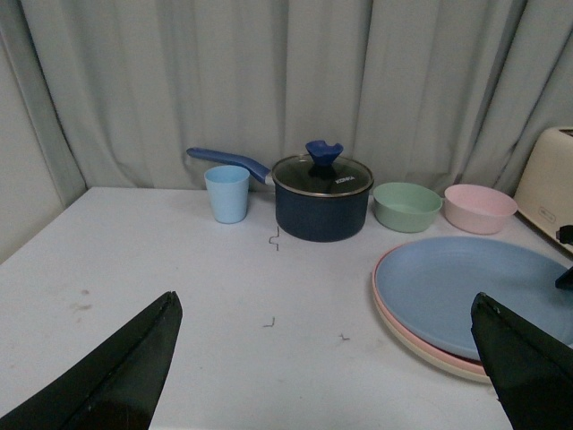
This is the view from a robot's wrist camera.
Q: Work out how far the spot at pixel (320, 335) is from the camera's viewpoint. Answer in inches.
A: 16 in
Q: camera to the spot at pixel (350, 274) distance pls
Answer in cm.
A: 51 cm
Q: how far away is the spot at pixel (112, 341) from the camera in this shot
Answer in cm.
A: 8 cm
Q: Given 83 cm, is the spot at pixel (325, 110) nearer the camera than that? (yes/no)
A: yes
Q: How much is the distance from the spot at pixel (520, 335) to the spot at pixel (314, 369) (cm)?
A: 32 cm
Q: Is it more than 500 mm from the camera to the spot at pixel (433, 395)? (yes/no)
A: no
